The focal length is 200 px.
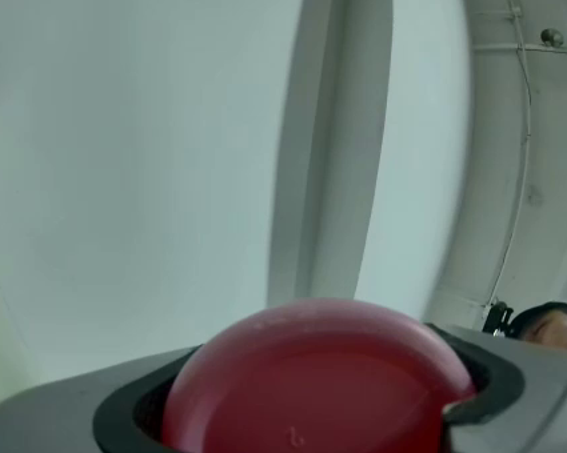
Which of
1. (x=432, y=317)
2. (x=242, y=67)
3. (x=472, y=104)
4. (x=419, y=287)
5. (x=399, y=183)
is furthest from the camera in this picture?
(x=432, y=317)

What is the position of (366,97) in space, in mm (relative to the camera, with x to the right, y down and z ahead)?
(187, -310, 407)

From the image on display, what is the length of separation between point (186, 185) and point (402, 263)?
2.317ft

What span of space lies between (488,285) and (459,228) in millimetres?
600

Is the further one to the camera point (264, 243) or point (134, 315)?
point (264, 243)

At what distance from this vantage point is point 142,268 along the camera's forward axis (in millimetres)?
335

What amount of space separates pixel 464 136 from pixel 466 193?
0.619 meters

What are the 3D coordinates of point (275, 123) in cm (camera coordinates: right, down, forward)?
(-2.2, -22.9, 42.3)

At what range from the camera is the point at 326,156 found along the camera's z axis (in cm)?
52.7

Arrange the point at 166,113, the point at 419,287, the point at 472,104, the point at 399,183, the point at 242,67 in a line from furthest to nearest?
the point at 472,104
the point at 419,287
the point at 399,183
the point at 242,67
the point at 166,113

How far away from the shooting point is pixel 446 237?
3.836ft

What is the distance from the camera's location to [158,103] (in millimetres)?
288

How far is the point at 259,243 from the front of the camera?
1.559 ft

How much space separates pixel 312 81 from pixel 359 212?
35.2cm

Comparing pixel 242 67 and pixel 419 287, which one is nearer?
pixel 242 67

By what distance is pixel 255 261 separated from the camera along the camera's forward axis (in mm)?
481

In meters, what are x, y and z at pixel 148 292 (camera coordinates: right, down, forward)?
(-0.260, 0.123, 0.348)

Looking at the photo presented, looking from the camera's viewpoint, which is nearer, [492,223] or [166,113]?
[166,113]

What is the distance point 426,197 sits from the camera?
65.4 centimetres

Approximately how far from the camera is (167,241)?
1.164ft

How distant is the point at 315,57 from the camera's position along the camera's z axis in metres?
0.425

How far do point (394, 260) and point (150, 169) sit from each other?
0.674 m

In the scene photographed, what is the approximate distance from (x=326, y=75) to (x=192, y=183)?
1.418 feet
